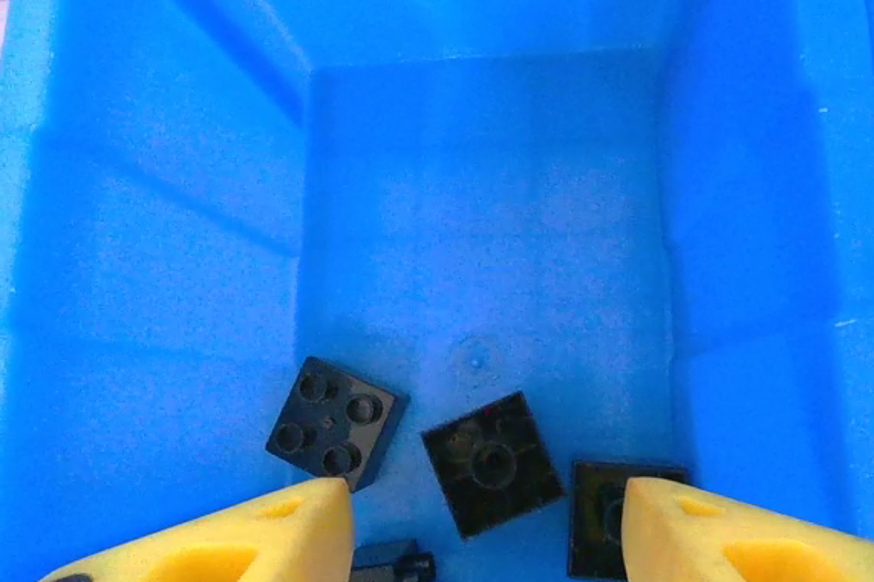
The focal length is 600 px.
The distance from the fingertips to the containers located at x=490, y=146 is 5.8 in.
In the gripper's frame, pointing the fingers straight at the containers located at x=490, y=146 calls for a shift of 0.1 in to the right and 0.9 in up.
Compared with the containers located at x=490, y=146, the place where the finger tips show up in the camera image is lower.
